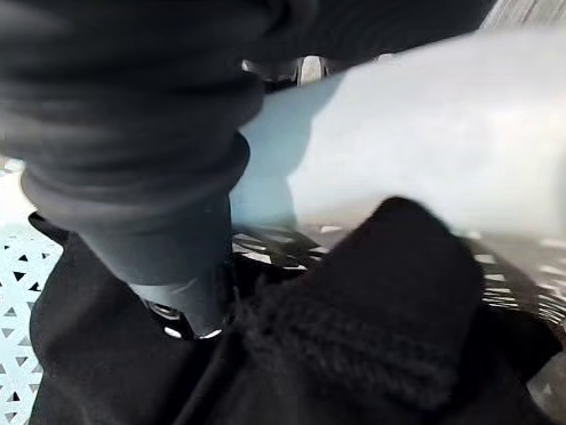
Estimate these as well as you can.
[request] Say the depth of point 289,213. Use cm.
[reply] about 7.0 cm
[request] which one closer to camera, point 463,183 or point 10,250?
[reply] point 463,183
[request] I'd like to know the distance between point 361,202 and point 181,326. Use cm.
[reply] about 6.0 cm
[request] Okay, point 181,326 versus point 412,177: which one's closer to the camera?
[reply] point 412,177
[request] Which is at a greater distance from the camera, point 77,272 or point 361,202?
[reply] point 77,272
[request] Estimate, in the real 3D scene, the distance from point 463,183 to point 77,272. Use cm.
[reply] about 11.5 cm
